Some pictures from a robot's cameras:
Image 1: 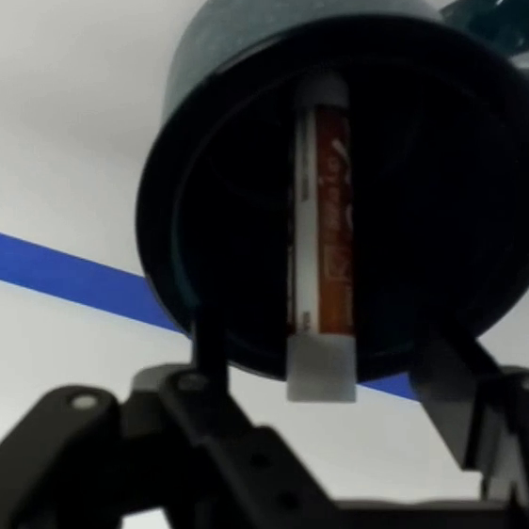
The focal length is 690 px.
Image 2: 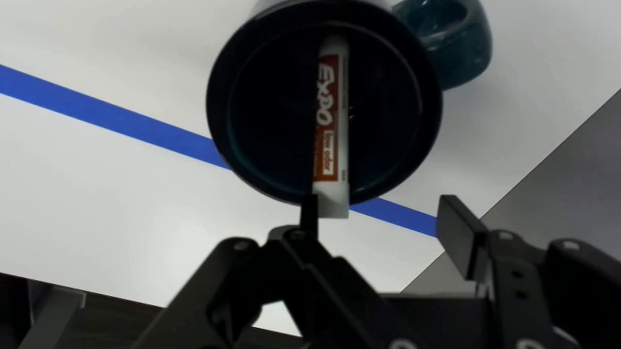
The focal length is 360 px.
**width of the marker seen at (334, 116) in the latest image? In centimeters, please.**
1.6 centimetres

